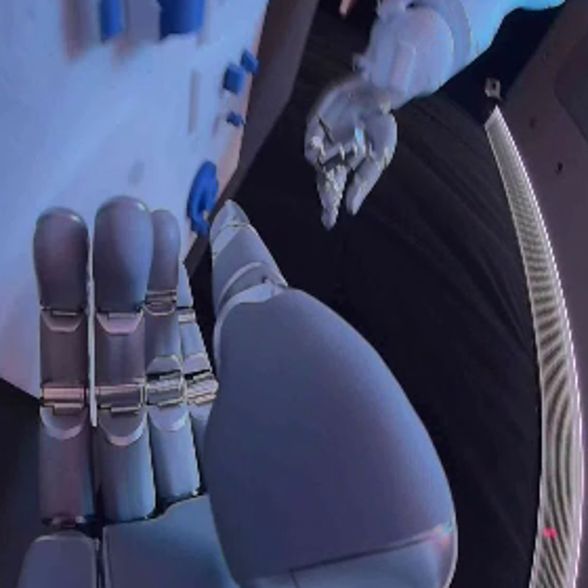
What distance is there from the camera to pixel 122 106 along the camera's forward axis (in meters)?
0.129

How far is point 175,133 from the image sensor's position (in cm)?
20.8

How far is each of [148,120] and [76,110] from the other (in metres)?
0.069

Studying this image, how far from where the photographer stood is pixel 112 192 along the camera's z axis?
0.498 feet

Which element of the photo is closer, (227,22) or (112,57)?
(112,57)

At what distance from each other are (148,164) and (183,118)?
52 mm

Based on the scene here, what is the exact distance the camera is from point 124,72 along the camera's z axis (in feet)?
0.389

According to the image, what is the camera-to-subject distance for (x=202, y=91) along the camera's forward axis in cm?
22.1

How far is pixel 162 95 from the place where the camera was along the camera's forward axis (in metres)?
0.165

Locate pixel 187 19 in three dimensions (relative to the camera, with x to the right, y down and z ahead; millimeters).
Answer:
(-47, -111, 111)

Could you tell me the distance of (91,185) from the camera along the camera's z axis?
128mm

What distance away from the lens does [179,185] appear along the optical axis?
0.262m

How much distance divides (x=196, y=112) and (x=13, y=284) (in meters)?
0.193

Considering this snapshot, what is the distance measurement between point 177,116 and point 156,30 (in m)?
0.095

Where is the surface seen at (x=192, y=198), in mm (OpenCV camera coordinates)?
(-110, -87, 294)

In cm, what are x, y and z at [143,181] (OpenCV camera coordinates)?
(-11.1, -7.1, 18.9)

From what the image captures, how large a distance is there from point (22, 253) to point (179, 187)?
18.8cm

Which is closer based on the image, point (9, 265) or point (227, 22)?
point (9, 265)

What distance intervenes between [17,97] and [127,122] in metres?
0.081

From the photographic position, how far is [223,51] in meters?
0.222
